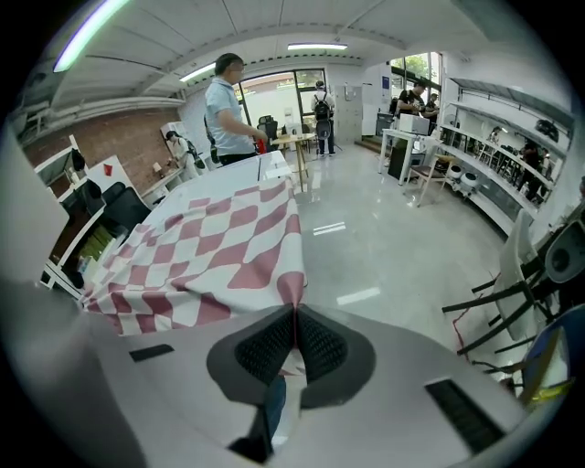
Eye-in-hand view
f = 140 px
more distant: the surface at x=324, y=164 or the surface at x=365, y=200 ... surface at x=324, y=164
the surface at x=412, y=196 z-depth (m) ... 1.68
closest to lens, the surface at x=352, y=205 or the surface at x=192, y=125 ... surface at x=352, y=205
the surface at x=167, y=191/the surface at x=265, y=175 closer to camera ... surface at x=265, y=175
